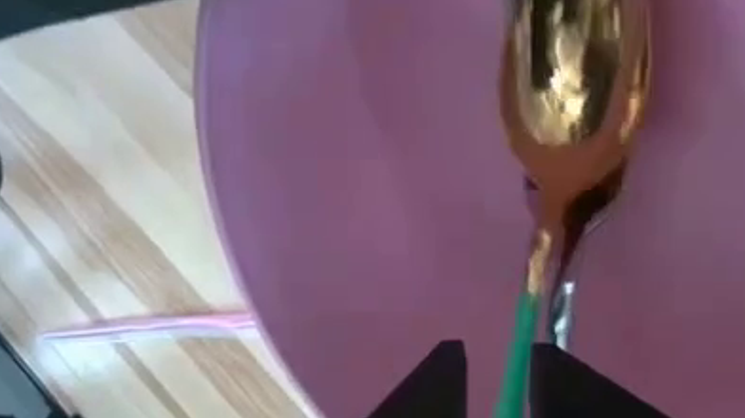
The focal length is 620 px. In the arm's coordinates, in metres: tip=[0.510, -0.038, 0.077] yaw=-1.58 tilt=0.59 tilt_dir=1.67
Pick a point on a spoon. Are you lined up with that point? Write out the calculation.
Spoon: pixel (576, 52)
Spot straight below the gripper: (625, 243)
Offset right in the image: about -0.007 m
Offset up in the image: about 0.049 m
Image right, in the arm's axes = (cos(yaw), sin(yaw)) = (cos(-1.58), sin(-1.58)) = (-0.009, -1.000)
Image up, in the arm's axes = (-sin(yaw), cos(yaw)) = (1.000, -0.009)
Move = offset right * image right + offset up * image up = -0.007 * (-0.009, -1.000) + 0.049 * (1.000, -0.009) = (0.049, 0.007) m
Goal = tip + move = (0.510, -0.038) + (0.049, 0.007) = (0.559, -0.031) m
Distance to move = sqrt(0.049^2 + 0.007^2) = 0.049 m
Lined up (within 0.02 m)? 0.049 >= 0.02, so no
